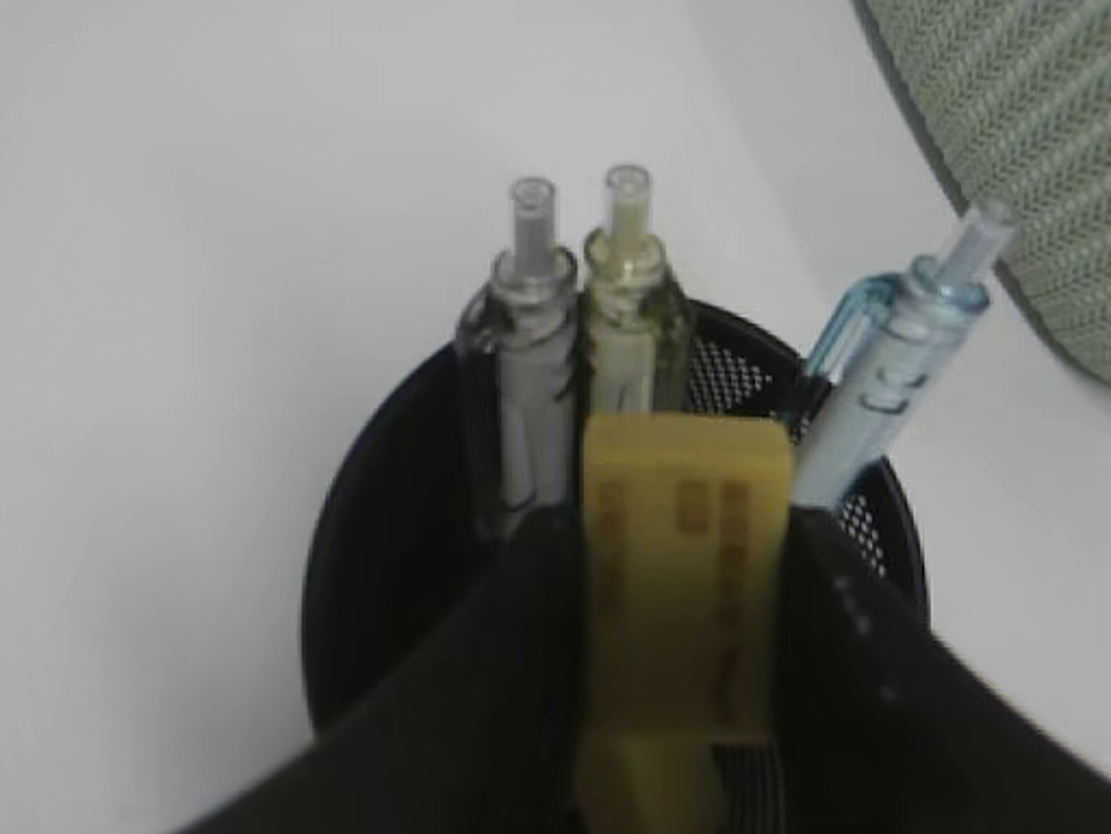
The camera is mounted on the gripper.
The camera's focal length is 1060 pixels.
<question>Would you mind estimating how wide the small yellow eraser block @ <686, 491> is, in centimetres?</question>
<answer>approx. 1.9 centimetres</answer>
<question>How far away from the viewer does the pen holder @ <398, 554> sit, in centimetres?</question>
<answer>approx. 14.3 centimetres</answer>
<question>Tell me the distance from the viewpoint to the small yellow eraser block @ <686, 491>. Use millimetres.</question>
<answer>approx. 106 millimetres</answer>
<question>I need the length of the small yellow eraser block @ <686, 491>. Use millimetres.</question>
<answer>approx. 34 millimetres</answer>
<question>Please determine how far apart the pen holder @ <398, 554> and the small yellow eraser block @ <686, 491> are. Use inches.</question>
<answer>approx. 2.1 inches</answer>
